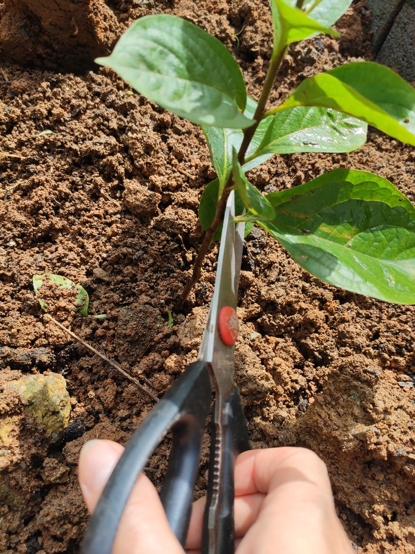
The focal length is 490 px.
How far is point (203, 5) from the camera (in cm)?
44.7
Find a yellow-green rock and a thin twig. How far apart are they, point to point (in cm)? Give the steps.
Yellow-green rock: pixel (45, 400), depth ≈ 30.6 cm
Thin twig: pixel (103, 358), depth ≈ 33.1 cm
Difference across the image ≈ 3.8 cm
Depth difference = 33.1 - 30.6 = 2.5 cm
Distance = √(difference across the image² + depth difference²) = √(3.8² + 2.5²) = 4.5 cm
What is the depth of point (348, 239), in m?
0.287
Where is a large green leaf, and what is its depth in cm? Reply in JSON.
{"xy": [181, 70], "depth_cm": 23.0}
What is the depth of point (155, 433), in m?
0.228
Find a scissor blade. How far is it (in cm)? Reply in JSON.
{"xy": [223, 295], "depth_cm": 27.8}
